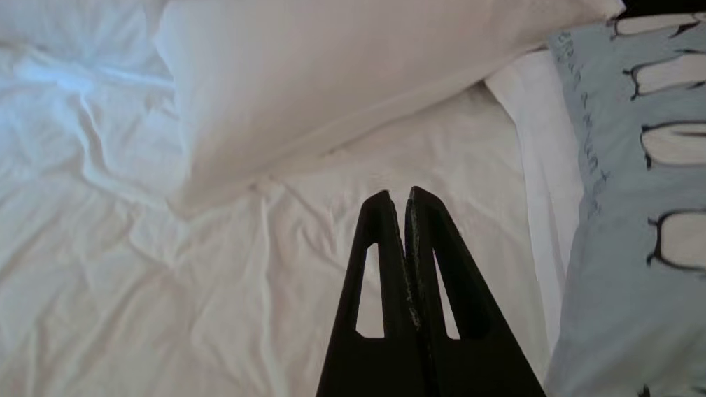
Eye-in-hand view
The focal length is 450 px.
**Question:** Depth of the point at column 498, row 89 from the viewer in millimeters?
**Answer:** About 775 mm from the camera.

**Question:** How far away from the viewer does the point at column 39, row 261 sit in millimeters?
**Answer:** The point at column 39, row 261 sits about 649 mm away.

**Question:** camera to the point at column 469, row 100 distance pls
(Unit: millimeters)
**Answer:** The depth is 812 mm.

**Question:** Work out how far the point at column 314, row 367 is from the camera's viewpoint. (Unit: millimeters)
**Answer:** Close to 513 mm.

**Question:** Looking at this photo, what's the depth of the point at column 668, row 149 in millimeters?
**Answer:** Looks like 422 mm.

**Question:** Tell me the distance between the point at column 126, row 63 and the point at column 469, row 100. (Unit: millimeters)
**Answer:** Roughly 674 mm in a straight line.

